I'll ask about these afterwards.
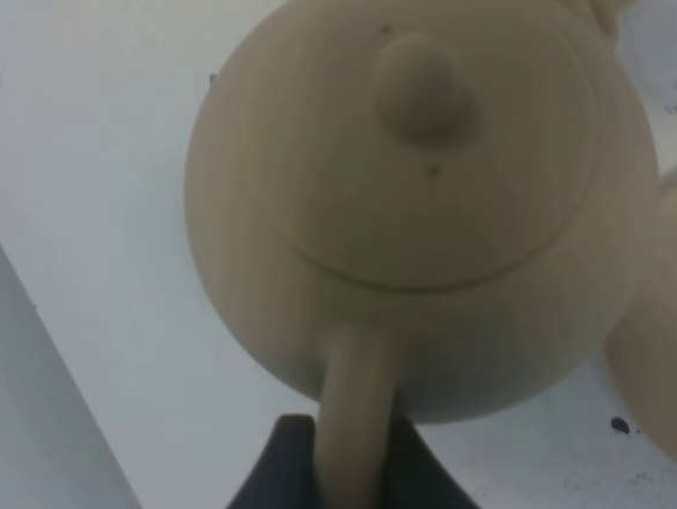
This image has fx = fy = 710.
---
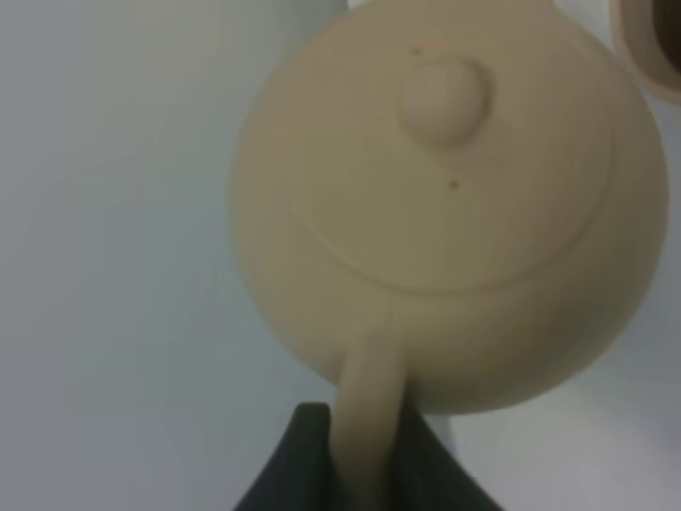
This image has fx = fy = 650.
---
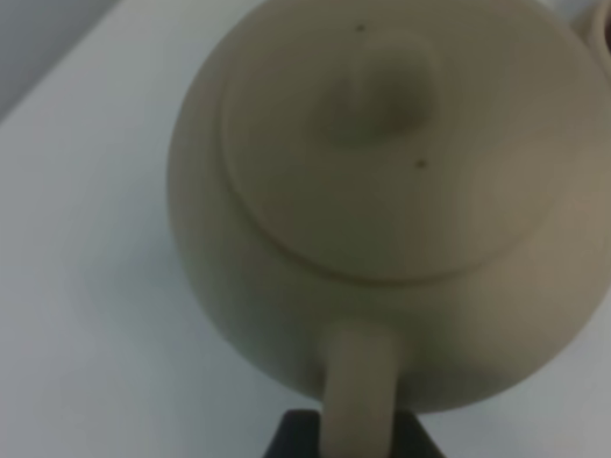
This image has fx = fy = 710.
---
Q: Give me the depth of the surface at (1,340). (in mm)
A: 246
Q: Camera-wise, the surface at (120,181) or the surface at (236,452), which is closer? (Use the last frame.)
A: surface at (236,452)
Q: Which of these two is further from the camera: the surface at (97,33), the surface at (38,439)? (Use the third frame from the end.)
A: surface at (38,439)
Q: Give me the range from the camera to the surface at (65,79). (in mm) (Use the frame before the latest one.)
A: 320
